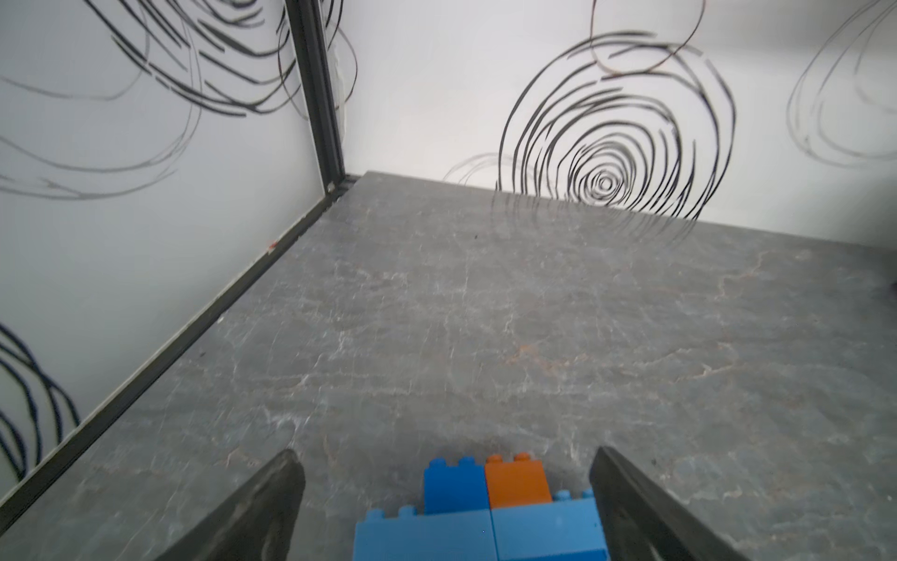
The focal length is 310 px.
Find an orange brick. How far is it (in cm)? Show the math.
Location: (515, 480)
Endpoints: (486, 482), (545, 476)
Apparent size = sqrt((545 - 486)^2 + (482 - 476)^2) = 59 px
True size: about 3.1 cm
Depth = focal length * true size / apparent size = 310 * 3.1 / 59 = 16.3 cm
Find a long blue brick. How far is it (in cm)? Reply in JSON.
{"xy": [556, 530], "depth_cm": 14.7}
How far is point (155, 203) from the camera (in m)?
0.284
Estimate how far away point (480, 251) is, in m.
0.364
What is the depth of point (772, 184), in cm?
42.9
